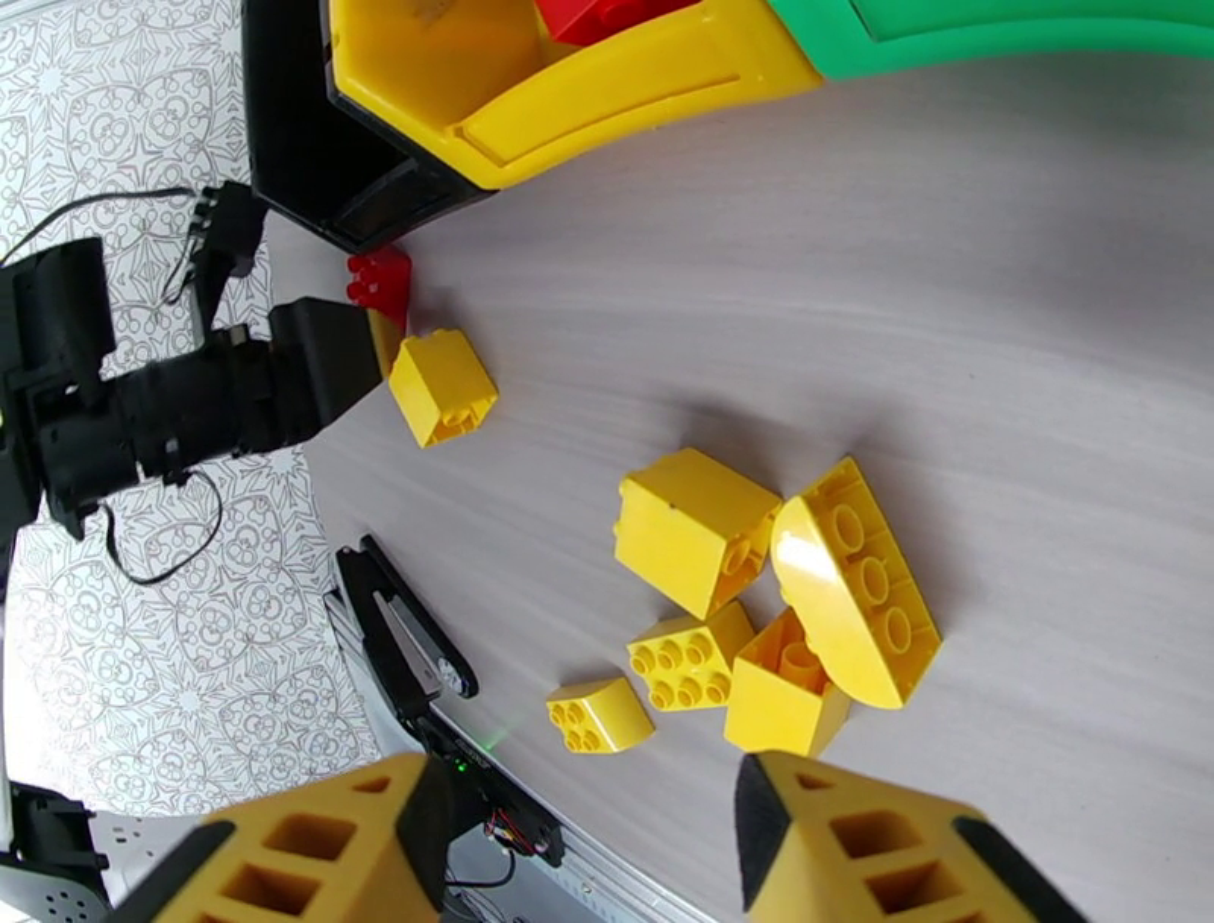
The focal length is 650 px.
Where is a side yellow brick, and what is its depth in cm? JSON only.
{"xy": [600, 715], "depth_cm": 27.9}
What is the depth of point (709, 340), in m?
0.192
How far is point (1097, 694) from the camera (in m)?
0.125
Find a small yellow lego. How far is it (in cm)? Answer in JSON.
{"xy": [445, 392], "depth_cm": 27.2}
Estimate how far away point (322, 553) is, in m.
0.674
